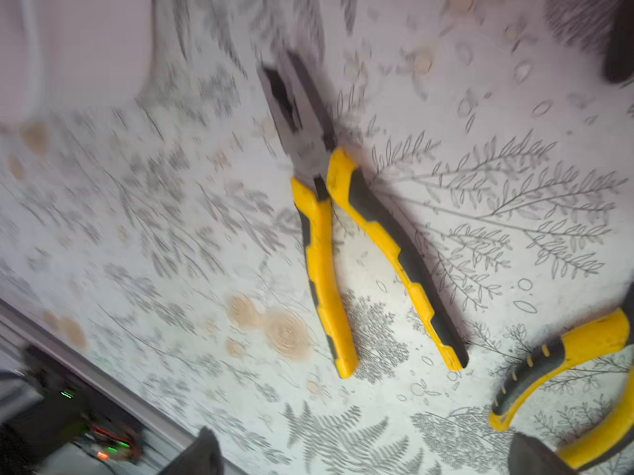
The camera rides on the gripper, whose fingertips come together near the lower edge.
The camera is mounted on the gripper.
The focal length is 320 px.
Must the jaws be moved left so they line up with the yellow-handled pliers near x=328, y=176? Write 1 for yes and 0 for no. 1
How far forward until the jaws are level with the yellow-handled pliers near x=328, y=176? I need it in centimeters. 10.4
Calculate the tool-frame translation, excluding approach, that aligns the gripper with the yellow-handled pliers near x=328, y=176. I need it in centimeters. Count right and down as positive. [-1.8, -5.9]
